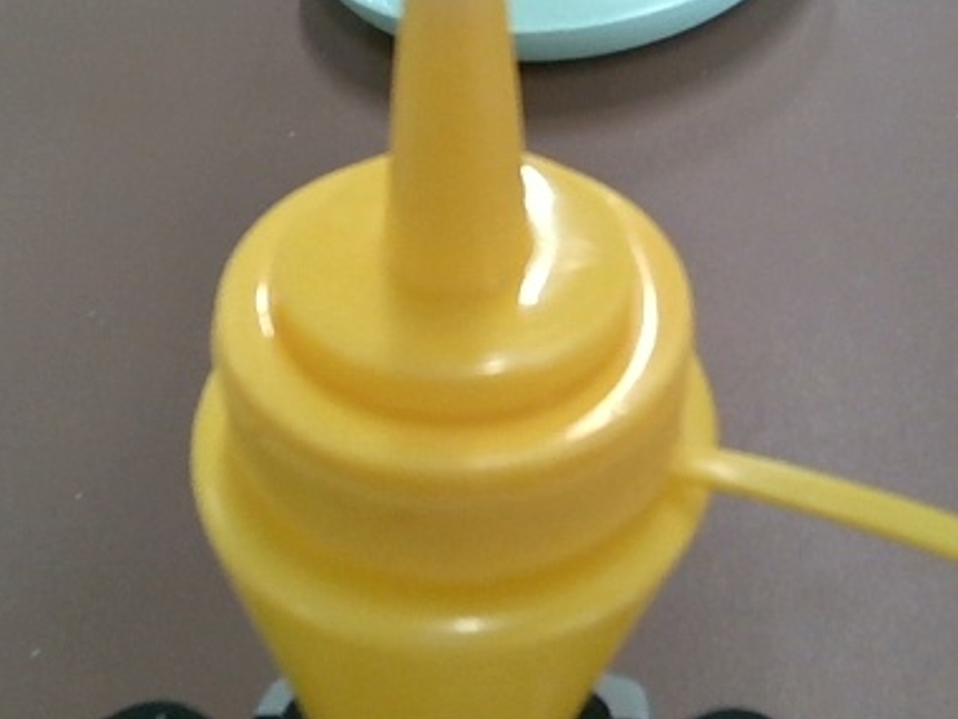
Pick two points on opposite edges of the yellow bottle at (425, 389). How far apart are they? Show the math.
True span ≈ 4.5 cm
Edges: (198, 503), (678, 264)
Span in pixels = sqrt((678 - 198)^2 + (503 - 264)^2) = 536 px
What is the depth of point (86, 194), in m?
0.32
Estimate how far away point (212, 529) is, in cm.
8.0
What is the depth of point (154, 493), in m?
0.24
